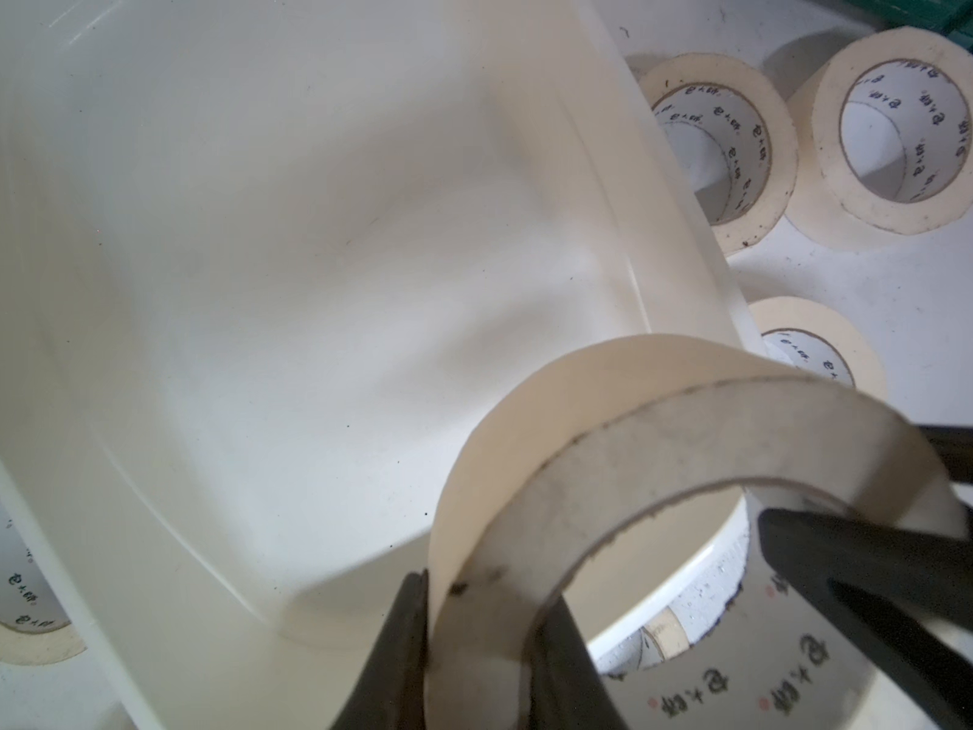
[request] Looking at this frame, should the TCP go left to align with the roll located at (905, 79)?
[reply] No.
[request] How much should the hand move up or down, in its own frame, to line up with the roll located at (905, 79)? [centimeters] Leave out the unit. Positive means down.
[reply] -12.1
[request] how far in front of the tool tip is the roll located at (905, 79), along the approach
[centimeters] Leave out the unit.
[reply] 23.7
